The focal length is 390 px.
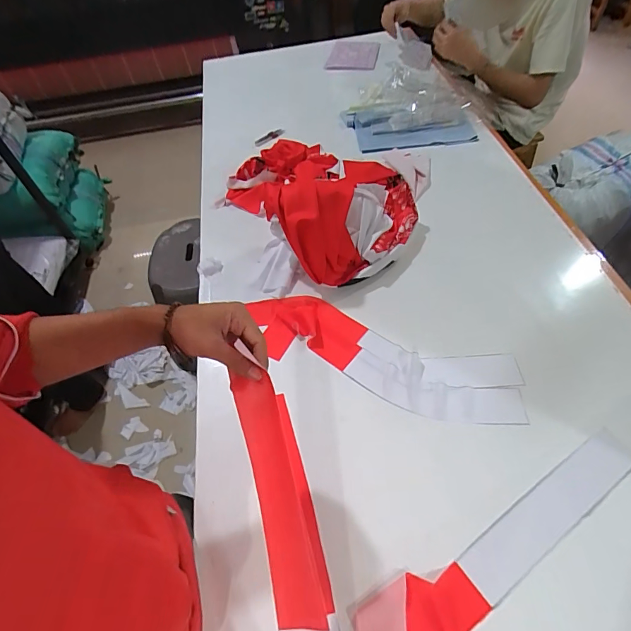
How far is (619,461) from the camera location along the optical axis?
550mm

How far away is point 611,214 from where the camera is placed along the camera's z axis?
108.9 centimetres

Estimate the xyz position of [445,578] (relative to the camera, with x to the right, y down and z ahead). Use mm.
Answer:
(160, 326, 488)

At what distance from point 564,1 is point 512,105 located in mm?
333

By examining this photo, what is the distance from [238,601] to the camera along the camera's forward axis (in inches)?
19.41

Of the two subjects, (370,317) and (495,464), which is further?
(370,317)

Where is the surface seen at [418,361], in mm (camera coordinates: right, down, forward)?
(171, 76, 657)

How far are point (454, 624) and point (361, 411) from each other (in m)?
0.279

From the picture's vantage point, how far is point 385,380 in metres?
0.650

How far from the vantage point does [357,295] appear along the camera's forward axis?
29.75 inches

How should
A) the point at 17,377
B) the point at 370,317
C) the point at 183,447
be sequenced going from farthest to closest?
the point at 183,447
the point at 370,317
the point at 17,377

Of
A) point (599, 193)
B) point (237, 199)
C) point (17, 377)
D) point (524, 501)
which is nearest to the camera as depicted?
point (17, 377)

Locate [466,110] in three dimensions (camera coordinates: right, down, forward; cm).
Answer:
(38.1, -51.9, 99.7)

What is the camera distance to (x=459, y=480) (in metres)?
0.554

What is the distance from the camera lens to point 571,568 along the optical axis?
1.598 feet

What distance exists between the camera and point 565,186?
1099 millimetres

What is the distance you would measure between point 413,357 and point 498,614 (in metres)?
0.347

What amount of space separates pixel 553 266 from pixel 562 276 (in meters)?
0.029

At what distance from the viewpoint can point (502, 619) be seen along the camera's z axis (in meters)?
0.463

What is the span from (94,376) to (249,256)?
1121mm

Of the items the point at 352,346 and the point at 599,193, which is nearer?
the point at 352,346

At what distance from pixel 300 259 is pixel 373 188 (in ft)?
0.696

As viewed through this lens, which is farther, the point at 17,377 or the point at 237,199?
the point at 237,199
